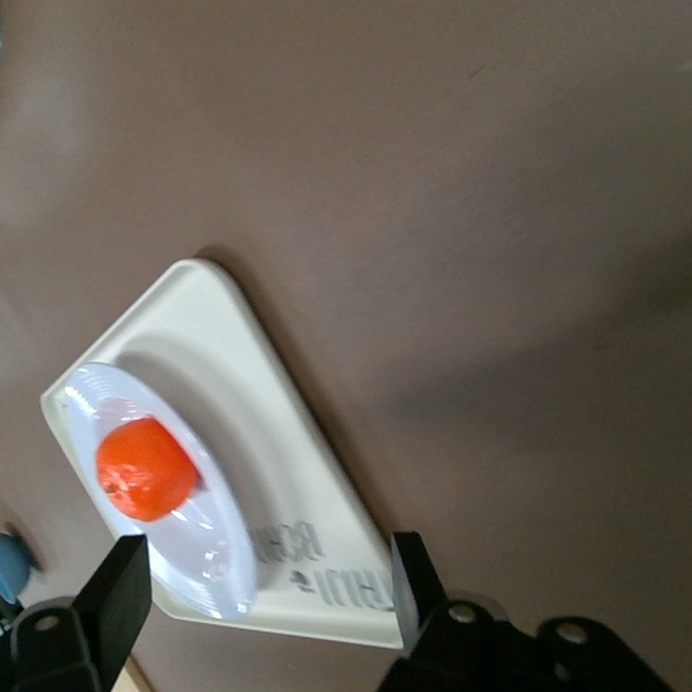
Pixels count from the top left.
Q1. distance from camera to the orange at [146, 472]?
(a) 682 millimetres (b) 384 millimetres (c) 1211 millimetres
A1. b

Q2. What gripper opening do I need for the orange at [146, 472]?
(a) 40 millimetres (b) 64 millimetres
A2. b

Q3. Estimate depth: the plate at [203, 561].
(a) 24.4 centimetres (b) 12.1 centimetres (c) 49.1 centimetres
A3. c

